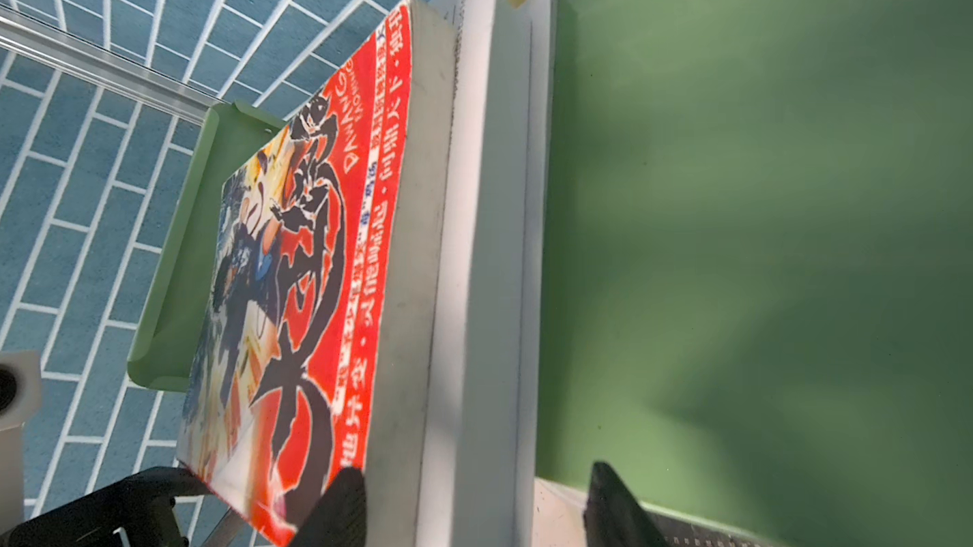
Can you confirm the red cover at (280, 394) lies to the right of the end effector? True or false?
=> false
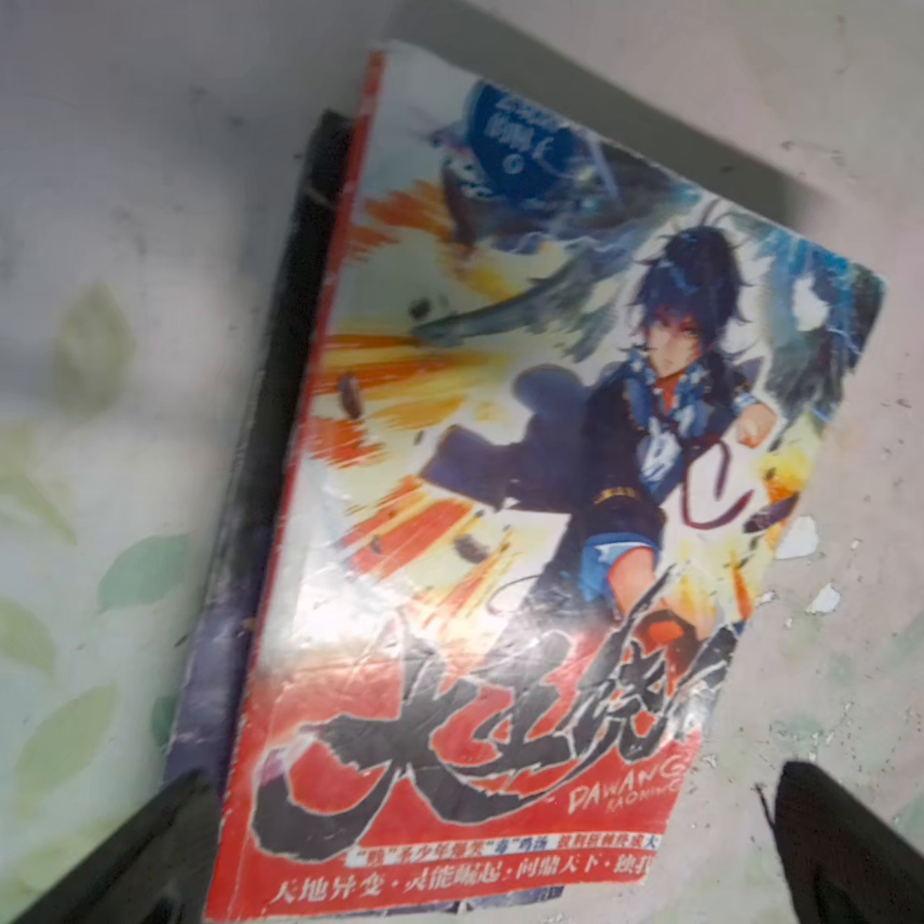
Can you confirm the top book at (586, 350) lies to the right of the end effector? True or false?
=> true
